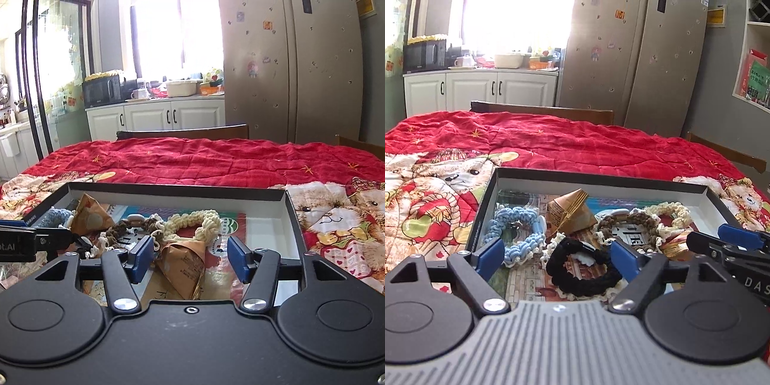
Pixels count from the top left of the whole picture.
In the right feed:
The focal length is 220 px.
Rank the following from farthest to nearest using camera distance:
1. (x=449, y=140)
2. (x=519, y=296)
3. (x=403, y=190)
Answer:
(x=449, y=140)
(x=403, y=190)
(x=519, y=296)

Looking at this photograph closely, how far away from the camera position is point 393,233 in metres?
0.176

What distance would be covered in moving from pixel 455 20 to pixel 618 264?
235.0 centimetres

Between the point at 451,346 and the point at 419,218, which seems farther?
the point at 419,218

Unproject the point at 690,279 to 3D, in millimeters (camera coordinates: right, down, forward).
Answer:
(44, 34, 73)

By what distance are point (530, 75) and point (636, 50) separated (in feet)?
2.607

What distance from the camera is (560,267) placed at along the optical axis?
17.1cm

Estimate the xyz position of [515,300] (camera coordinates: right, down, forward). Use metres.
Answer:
(-0.048, 0.086, 0.156)

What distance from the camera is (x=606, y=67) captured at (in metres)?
1.165

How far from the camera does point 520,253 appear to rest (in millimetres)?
178

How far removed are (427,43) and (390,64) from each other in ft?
1.405

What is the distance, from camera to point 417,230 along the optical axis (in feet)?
0.629

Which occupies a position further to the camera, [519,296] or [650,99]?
[650,99]

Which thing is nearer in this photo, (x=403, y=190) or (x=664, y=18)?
(x=403, y=190)

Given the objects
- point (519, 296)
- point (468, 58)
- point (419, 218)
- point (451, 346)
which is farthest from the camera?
point (468, 58)

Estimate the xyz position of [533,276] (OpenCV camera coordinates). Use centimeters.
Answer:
(-3.8, 7.3, 17.8)

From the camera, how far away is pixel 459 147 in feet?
1.145

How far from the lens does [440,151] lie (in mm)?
322

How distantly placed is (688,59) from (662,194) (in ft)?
4.519

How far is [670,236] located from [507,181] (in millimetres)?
201

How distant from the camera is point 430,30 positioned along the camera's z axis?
4.336 ft

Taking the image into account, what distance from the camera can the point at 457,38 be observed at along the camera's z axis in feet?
4.637

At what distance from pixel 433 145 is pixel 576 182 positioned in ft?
0.920
